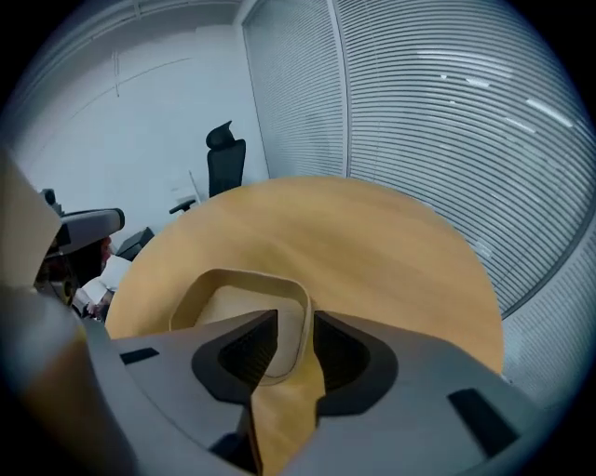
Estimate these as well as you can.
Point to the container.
(234, 306)
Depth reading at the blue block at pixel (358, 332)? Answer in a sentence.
I can't tell, because I don't see any blue block.
